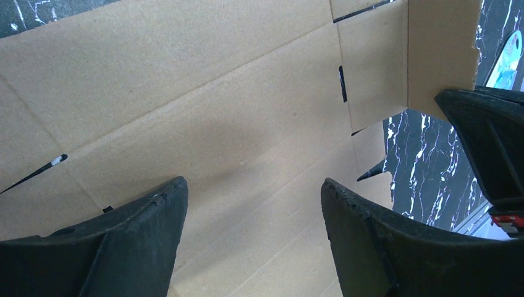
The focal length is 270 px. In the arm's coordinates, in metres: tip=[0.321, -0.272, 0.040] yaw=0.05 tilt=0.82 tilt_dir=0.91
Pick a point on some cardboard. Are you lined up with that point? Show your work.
Cardboard: pixel (166, 89)
Spot straight below the gripper: (232, 170)
Gap right in the picture ≈ -0.037 m
Gap up in the picture ≈ 0.051 m
Picture right, in the arm's axes = (cos(yaw), sin(yaw)) = (cos(0.05), sin(0.05)) = (0.999, 0.050)
Picture up, in the arm's axes = (-sin(yaw), cos(yaw)) = (-0.050, 0.999)
Move = gap right × picture right + gap up × picture up = -0.037 × (0.999, 0.050) + 0.051 × (-0.050, 0.999) = (-0.040, 0.049) m
Target = tip + move = (0.321, -0.272) + (-0.040, 0.049) = (0.281, -0.223) m
Distance to move = √((-0.040)² + 0.049²) = 0.063 m
Lined up (within 0.02 m)? 0.063 ≥ 0.02, so no
